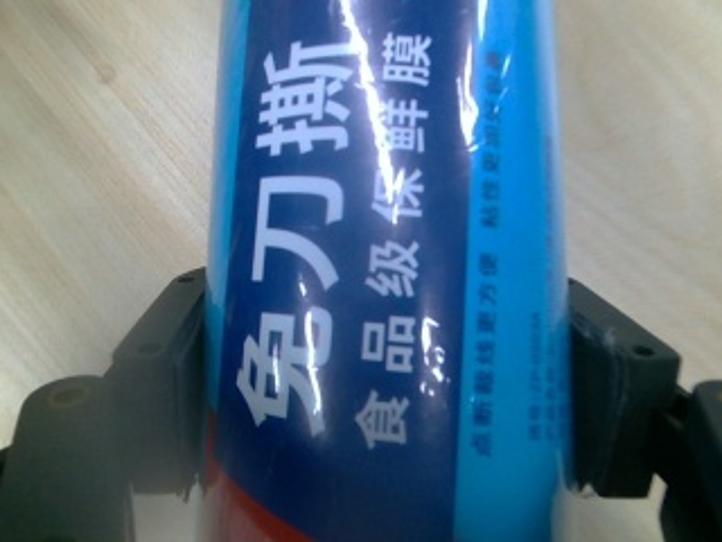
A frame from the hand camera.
Give me the depth of point (145,400).
(A) 6.2 cm
(B) 4.2 cm
Answer:
(A) 6.2 cm
Give me the depth of point (159,434).
(A) 13.4 cm
(B) 3.1 cm
(C) 6.4 cm
(D) 1.5 cm
Answer:
(C) 6.4 cm
Give me the depth of point (154,190).
(A) 13.0 cm
(B) 22.9 cm
(C) 7.4 cm
(D) 40.4 cm
Answer:
(A) 13.0 cm
Give me the depth of point (680,509).
(A) 13.6 cm
(B) 6.5 cm
Answer:
(B) 6.5 cm
Give me the depth of point (80,348).
(A) 12.3 cm
(B) 20.1 cm
Answer:
(A) 12.3 cm
Give me the depth of point (689,111).
(A) 6.1 cm
(B) 60.4 cm
(C) 13.1 cm
(D) 28.1 cm
Answer:
(C) 13.1 cm
In the actual world, point (159,434) is how far from point (80,348)?
(A) 13.0 cm
(B) 7.5 cm
Answer:
(B) 7.5 cm
